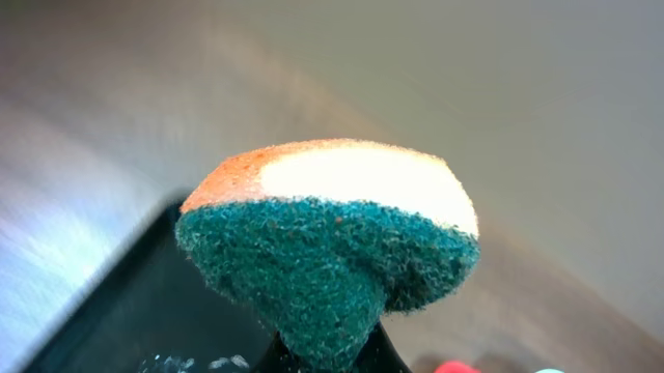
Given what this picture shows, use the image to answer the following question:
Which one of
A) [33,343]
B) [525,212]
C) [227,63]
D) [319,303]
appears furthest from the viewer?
[525,212]

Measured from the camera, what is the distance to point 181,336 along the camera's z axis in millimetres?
301

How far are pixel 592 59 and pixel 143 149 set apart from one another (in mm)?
487

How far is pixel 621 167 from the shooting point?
42.2 cm

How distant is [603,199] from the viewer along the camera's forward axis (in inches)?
18.41

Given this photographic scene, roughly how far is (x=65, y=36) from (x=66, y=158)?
0.526 feet

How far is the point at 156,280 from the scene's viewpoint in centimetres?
31.1

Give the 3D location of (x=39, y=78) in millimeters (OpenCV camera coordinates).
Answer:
(-304, -114, 346)

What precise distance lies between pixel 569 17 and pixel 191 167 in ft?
1.388

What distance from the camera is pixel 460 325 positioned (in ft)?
1.482

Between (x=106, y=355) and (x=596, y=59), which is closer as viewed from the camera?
(x=106, y=355)

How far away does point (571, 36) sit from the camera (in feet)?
1.122

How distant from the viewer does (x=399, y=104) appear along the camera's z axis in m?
0.483

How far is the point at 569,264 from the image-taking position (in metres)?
0.587

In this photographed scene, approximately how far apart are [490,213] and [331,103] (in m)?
0.326

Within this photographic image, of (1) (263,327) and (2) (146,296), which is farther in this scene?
(1) (263,327)

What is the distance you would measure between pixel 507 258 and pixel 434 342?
22.8 centimetres

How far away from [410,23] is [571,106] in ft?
0.699

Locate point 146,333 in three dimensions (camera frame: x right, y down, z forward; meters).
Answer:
(-0.162, 0.127, 0.290)

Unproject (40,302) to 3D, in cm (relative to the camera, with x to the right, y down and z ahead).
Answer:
(-23.5, 9.2, 26.8)

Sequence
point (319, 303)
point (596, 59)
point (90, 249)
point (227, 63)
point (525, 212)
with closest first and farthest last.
point (319, 303)
point (90, 249)
point (596, 59)
point (227, 63)
point (525, 212)

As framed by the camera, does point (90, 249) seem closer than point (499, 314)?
Yes

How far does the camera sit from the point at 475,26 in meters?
0.370
